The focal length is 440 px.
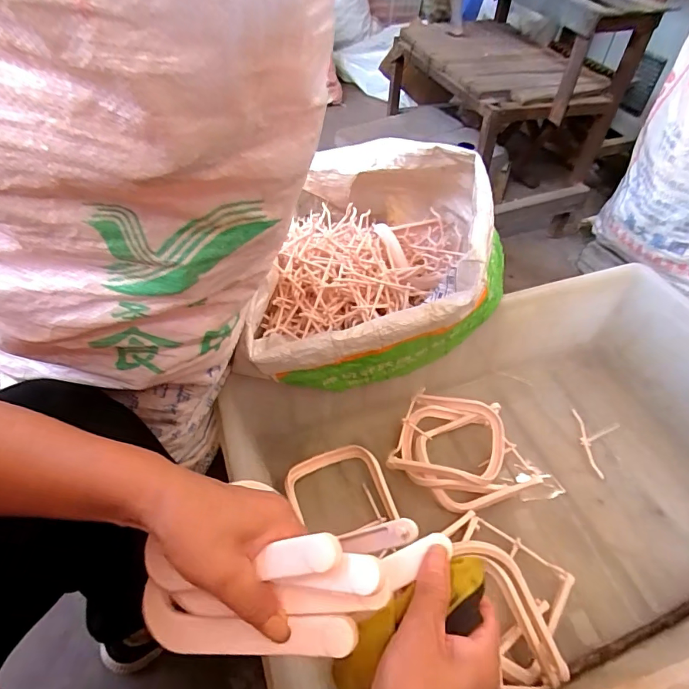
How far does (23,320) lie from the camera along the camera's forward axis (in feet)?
1.004

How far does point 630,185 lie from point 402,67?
741 millimetres

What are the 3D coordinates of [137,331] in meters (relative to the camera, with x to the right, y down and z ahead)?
(-0.162, -0.010, 0.341)

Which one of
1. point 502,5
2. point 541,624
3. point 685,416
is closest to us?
point 541,624

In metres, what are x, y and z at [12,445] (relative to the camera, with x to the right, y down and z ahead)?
(-0.222, 0.068, 0.292)

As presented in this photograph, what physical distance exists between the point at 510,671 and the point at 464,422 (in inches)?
15.64

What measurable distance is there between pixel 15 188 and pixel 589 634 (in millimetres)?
898

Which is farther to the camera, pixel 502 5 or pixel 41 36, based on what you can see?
pixel 502 5

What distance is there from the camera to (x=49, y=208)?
22.2cm

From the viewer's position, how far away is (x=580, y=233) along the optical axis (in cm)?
124.4

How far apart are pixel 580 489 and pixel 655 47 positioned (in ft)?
3.500

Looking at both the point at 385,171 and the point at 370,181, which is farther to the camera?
the point at 370,181

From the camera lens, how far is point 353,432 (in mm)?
893

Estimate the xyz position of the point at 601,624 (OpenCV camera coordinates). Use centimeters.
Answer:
(40.7, 44.3, 69.1)

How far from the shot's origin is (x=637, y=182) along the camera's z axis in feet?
3.025

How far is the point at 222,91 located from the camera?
188mm

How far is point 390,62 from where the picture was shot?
131.5 cm

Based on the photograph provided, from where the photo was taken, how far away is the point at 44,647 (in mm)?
654

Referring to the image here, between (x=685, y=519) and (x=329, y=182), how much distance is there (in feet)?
3.049

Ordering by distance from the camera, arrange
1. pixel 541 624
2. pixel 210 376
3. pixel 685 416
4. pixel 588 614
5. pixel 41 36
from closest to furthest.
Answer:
pixel 41 36
pixel 210 376
pixel 541 624
pixel 588 614
pixel 685 416

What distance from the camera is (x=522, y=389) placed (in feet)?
3.121

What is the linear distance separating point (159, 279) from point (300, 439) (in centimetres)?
64.5

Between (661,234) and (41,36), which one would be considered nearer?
(41,36)
